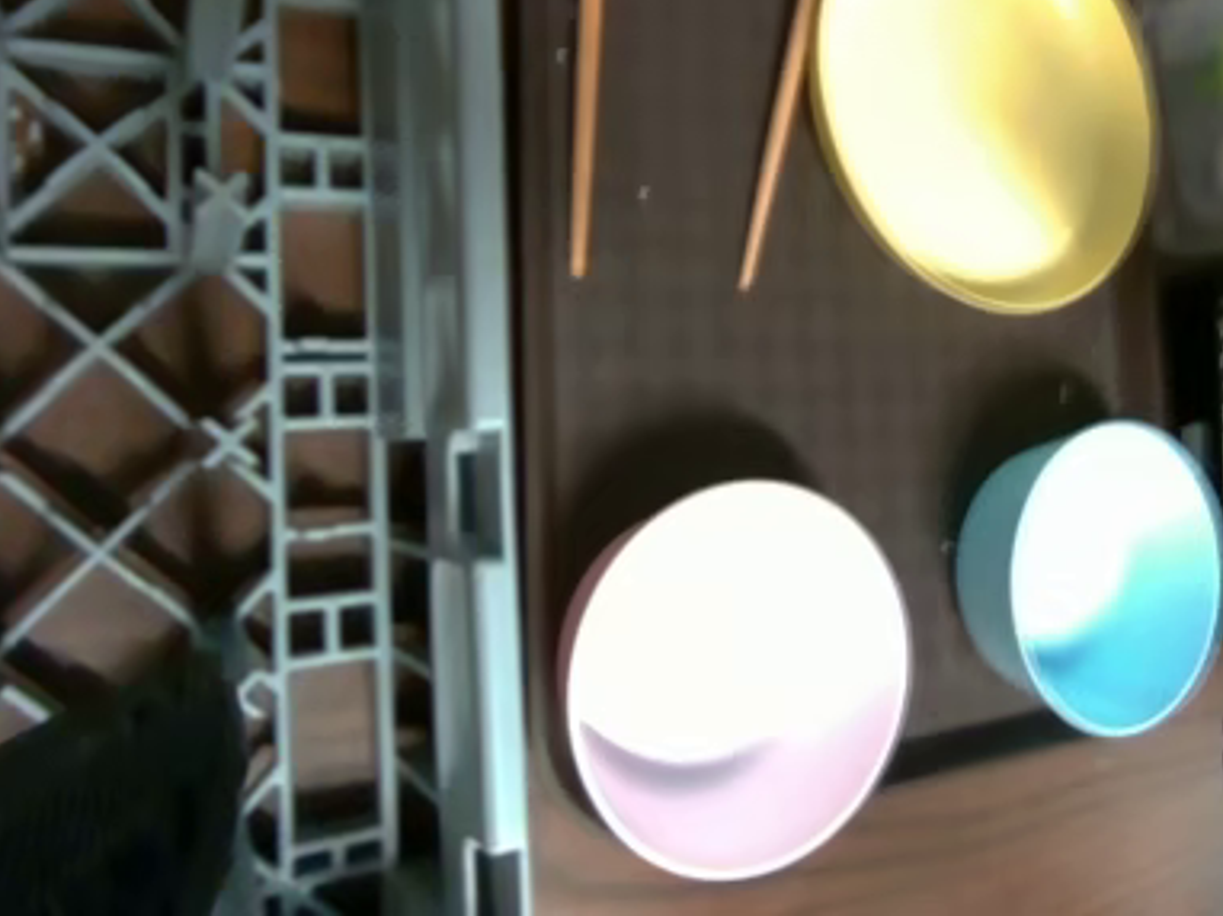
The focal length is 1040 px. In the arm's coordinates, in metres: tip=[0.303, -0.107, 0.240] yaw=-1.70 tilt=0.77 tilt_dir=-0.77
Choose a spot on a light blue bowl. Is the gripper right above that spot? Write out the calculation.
Light blue bowl: pixel (1093, 530)
Going straight down, the gripper lands at: (325, 551)
Gap right in the image ≈ 0.308 m
Gap up in the image ≈ 0.002 m
Image right, in the arm's axes = (cos(yaw), sin(yaw)) = (cos(-1.70), sin(-1.70)) = (-0.129, -0.992)
Image up, in the arm's axes = (-sin(yaw), cos(yaw)) = (0.992, -0.129)
Move = gap right * image right + gap up * image up = 0.308 * (-0.129, -0.992) + 0.002 * (0.992, -0.129) = (-0.038, -0.306) m
New position = tip + move = (0.303, -0.107) + (-0.038, -0.306) = (0.265, -0.413) m
Length of the move = sqrt((-0.038)^2 + (-0.306)^2) = 0.308 m
Lined up (within 0.02 m)? 0.308 >= 0.02, so no
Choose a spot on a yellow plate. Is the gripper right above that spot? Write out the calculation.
Yellow plate: pixel (978, 56)
Going straight down, the gripper lands at: (325, 551)
Gap right in the image ≈ 0.252 m
Gap up in the image ≈ 0.204 m
Image right, in the arm's axes = (cos(yaw), sin(yaw)) = (cos(-1.70), sin(-1.70)) = (-0.129, -0.992)
Image up, in the arm's axes = (-sin(yaw), cos(yaw)) = (0.992, -0.129)
Move = gap right * image right + gap up * image up = 0.252 * (-0.129, -0.992) + 0.204 * (0.992, -0.129) = (0.170, -0.276) m
New position = tip + move = (0.303, -0.107) + (0.170, -0.276) = (0.473, -0.383) m
Length of the move = sqrt(0.170^2 + (-0.276)^2) = 0.324 m
Lined up (within 0.02 m)? 0.324 >= 0.02, so no
